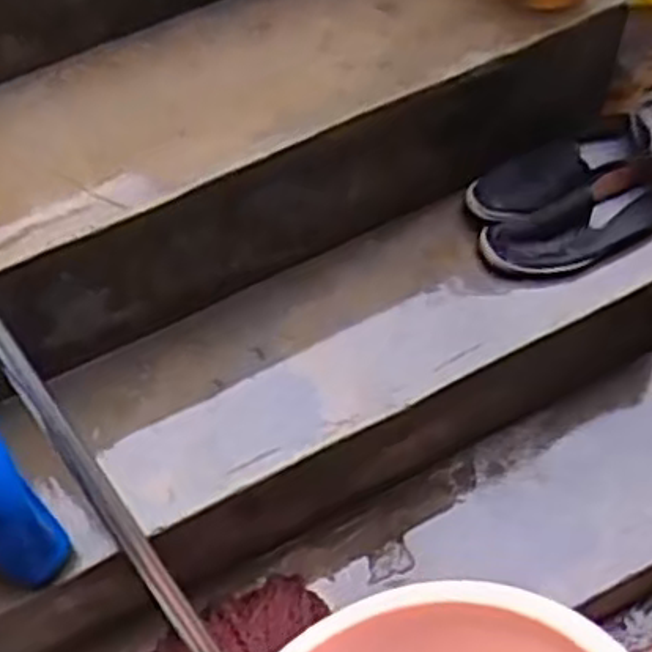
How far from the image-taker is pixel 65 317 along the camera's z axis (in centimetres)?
105.0

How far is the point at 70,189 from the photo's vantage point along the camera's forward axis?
104.4 cm

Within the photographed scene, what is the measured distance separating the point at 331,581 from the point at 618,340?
500 millimetres

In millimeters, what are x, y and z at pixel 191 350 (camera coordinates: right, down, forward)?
(-159, 29, 1141)

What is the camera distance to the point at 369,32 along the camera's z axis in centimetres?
112.7

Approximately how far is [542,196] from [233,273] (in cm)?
39.5

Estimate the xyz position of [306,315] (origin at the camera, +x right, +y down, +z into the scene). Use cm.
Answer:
(-2.4, -1.2, 118.9)

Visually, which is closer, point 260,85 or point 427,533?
point 260,85

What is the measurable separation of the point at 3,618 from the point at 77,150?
0.507 metres

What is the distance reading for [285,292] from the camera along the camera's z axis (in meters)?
1.185

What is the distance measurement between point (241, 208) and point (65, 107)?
0.225 m

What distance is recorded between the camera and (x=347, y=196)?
1173 millimetres

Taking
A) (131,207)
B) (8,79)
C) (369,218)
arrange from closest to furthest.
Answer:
(131,207)
(8,79)
(369,218)

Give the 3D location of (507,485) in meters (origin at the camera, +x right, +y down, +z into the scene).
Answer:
(0.238, 0.210, 1.270)

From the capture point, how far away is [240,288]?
117.3cm

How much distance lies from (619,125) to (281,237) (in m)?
0.459

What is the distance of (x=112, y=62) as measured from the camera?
1.111 metres

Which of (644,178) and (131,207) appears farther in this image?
(644,178)

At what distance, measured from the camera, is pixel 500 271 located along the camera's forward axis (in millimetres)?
1200

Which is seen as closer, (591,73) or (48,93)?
(48,93)

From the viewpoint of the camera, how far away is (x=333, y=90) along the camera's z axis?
3.558 ft

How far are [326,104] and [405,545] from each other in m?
0.563

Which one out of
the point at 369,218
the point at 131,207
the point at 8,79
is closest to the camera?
the point at 131,207
